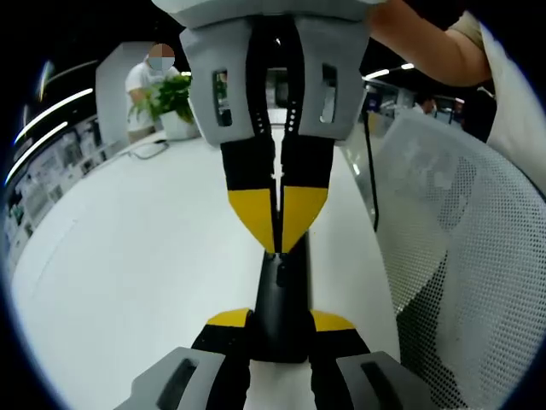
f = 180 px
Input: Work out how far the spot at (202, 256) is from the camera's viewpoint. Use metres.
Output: 0.171 m
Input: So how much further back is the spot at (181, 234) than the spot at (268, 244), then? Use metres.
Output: 0.089 m
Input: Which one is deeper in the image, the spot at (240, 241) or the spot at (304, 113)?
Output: the spot at (240, 241)
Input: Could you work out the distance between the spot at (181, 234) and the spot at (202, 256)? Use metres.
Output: 0.052 m
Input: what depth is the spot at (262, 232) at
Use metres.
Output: 0.099 m
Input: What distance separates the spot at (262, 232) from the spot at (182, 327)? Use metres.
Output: 0.109 m
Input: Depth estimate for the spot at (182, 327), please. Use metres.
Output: 0.112 m
